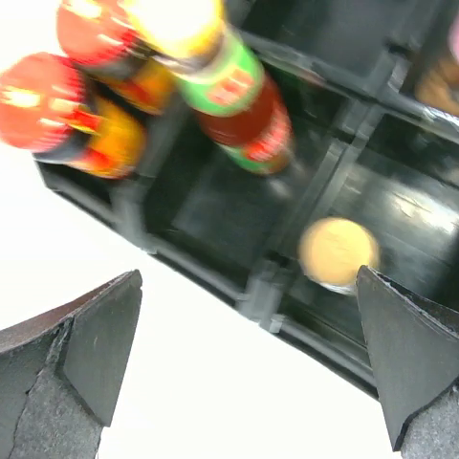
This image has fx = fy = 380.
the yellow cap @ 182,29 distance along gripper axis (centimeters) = 8
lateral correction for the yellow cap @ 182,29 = left
